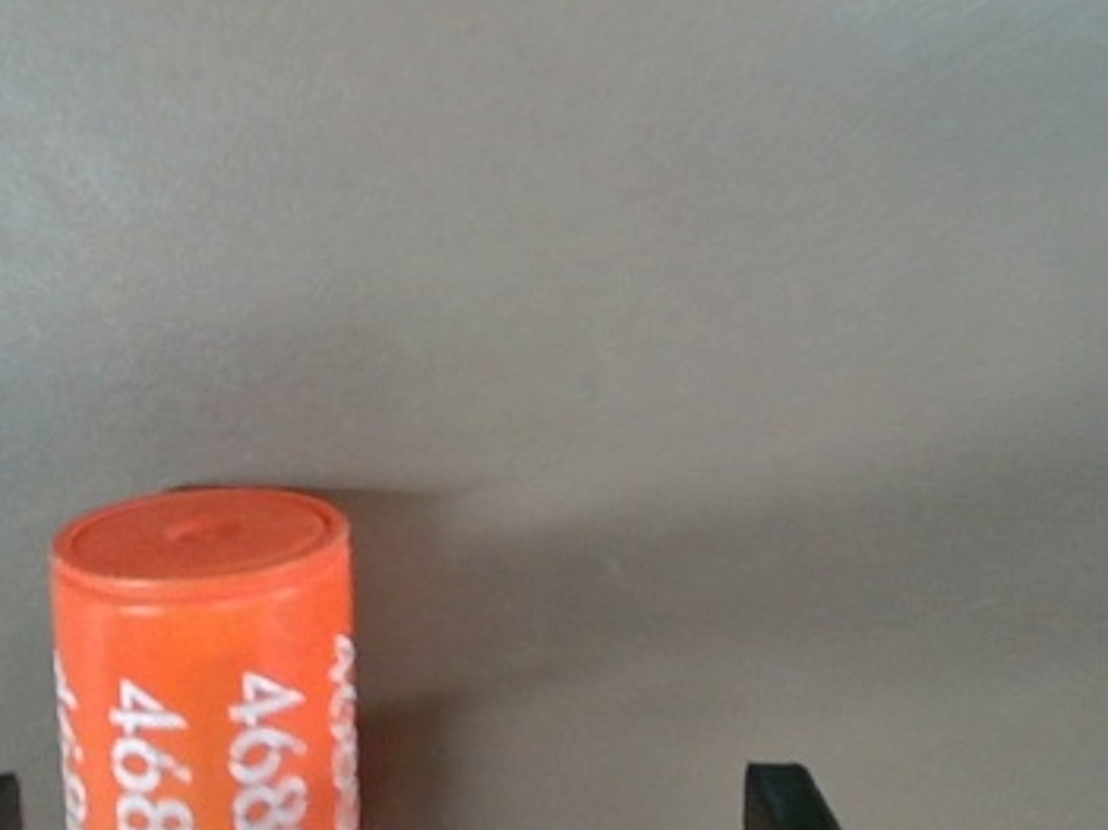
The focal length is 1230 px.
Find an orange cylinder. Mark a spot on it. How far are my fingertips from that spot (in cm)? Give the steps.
Where the fingertips would meet: at (390, 797), depth ≈ 16.4 cm
Orange cylinder: at (200, 604), depth ≈ 17.9 cm
Ahead = object depth - fingertip depth = 17.9 - 16.4 = 1.5 cm
Right of the fingertips ≈ -2.9 cm
Down from the fingertips ≈ -2.3 cm
Total distance = √(ahead² + right² + down²) = √(1.5² + (-2.9)² + (-2.3)²) = 4.0 cm
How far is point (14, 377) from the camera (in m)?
0.21
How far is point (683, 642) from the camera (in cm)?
21.3
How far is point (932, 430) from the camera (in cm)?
20.3
